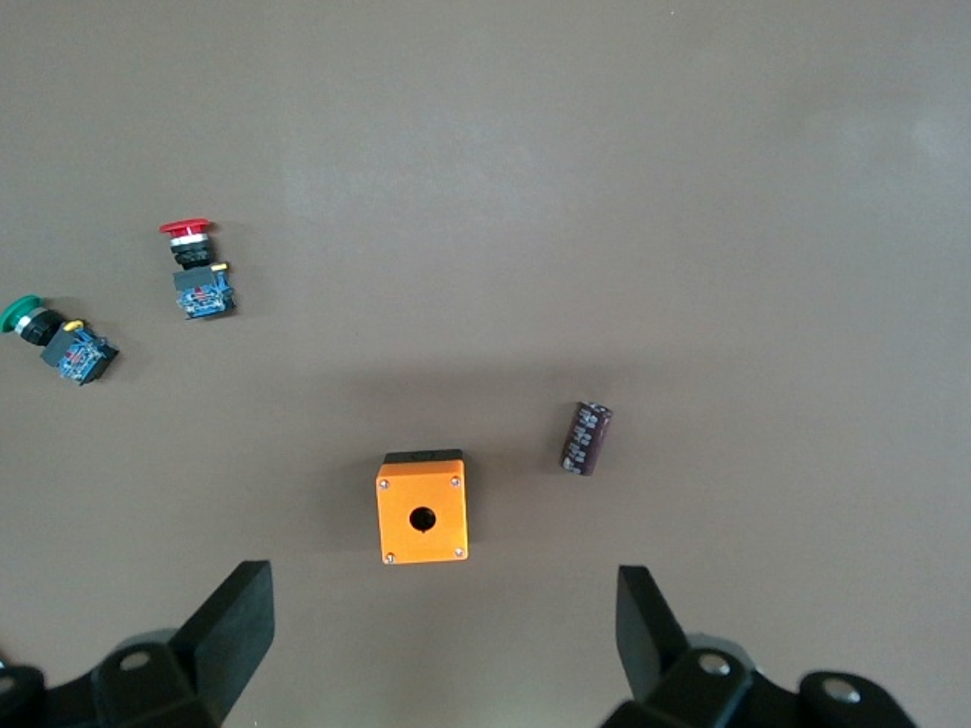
**Question:** Determine whether the red cap at (179, 228) is positioned to the right of the gripper in the frame. Return a boolean.
**Answer:** false

**Question:** Should the arm shift up or down, in the image from its camera, to be aimed at the red cap at (179, 228)?
**Answer:** up

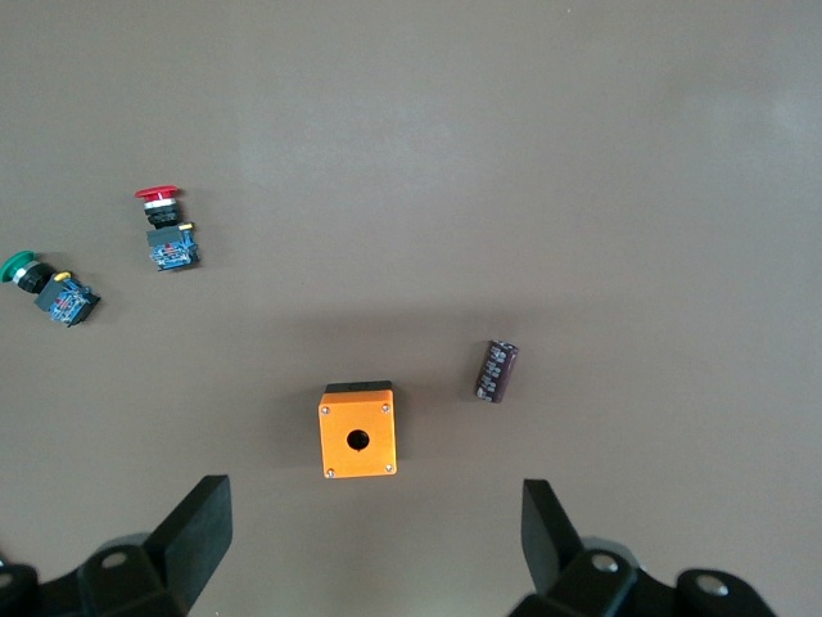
**Question:** Determine whether the red cap at (156, 193) is positioned to the right of the gripper in the frame. Return a boolean.
**Answer:** false

**Question:** Should the arm shift up or down, in the image from its camera, to be aimed at the red cap at (156, 193)?
**Answer:** up

